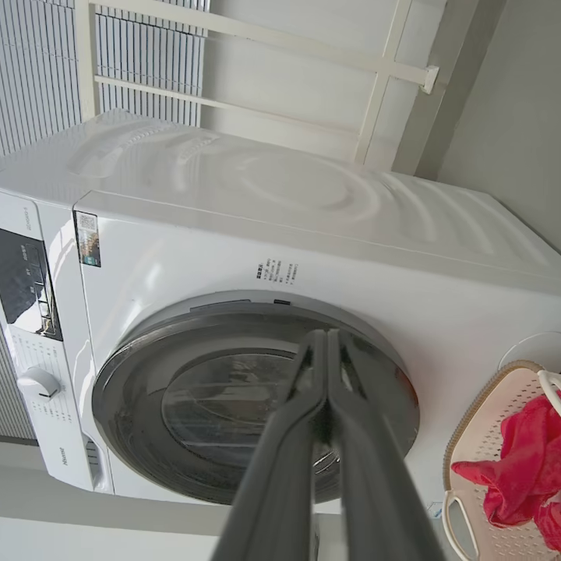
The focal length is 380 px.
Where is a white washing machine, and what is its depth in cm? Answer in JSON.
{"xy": [185, 244], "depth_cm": 42.5}
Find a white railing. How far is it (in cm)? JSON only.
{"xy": [382, 65], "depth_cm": 104.3}
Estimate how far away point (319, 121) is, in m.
1.166
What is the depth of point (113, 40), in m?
1.060
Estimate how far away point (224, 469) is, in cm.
64.9
